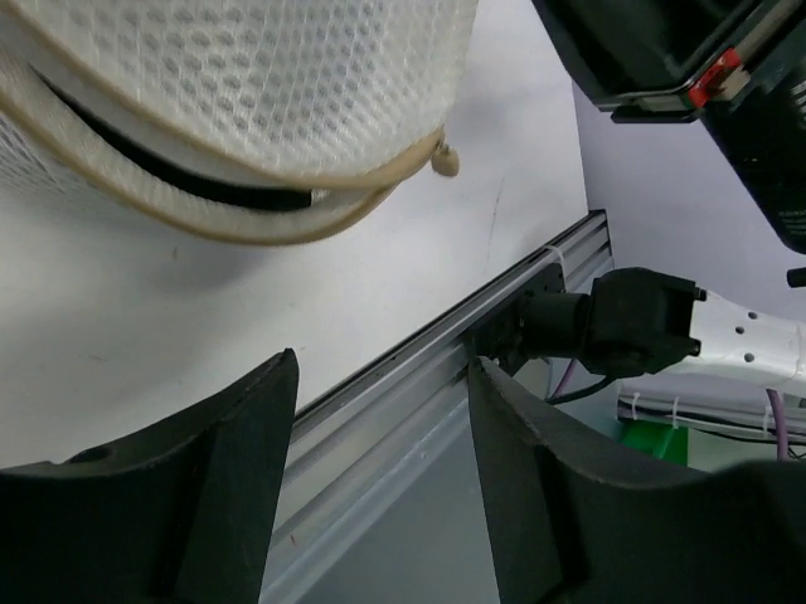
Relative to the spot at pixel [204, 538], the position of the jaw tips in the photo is higher.
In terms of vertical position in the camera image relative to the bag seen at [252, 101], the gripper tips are further down.
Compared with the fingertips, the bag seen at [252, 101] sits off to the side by 0.03 m to the left.
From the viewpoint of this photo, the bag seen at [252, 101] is 0.11 m away.
